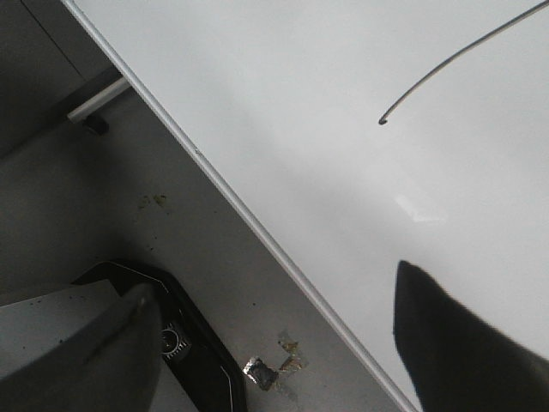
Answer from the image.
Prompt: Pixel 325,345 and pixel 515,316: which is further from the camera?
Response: pixel 325,345

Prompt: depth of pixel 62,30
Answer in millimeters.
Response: About 987 millimetres.

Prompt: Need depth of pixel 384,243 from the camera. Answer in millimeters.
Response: I'd say 347 millimetres.

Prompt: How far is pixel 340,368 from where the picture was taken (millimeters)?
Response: Roughly 1063 millimetres.

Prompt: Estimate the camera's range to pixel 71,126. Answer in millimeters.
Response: About 1289 millimetres from the camera.

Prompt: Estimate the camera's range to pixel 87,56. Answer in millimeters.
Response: Estimated at 1103 millimetres.

